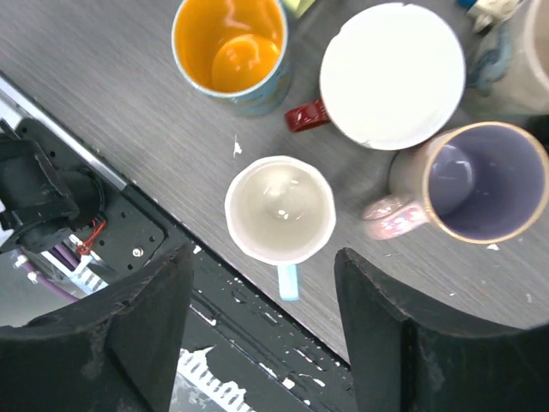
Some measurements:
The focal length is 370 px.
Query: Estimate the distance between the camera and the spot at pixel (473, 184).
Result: approx. 36.3 centimeters
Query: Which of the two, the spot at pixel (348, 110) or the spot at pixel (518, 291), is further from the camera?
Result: the spot at pixel (518, 291)
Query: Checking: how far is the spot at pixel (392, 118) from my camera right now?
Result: approx. 32.0 centimeters
